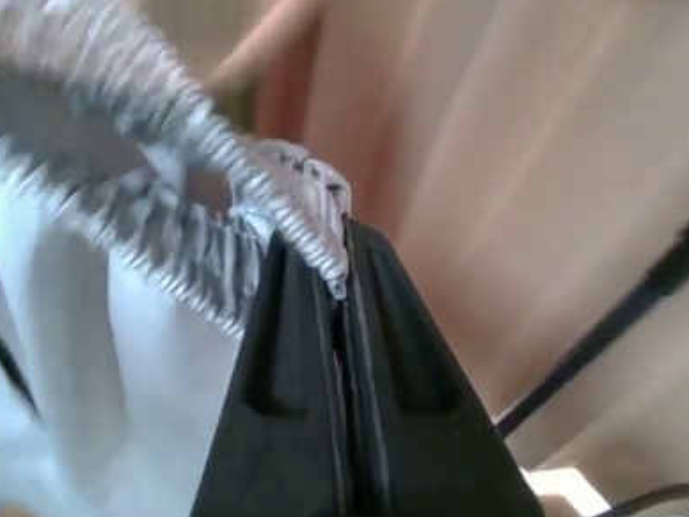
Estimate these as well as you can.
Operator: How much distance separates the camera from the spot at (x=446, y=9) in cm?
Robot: 62.1
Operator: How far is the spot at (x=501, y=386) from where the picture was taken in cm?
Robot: 109.5
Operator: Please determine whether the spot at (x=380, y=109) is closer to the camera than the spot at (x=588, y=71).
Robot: no
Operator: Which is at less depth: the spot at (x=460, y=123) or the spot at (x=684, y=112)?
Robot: spot at (x=684, y=112)
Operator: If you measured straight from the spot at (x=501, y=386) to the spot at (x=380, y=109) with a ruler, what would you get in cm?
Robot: 59.3
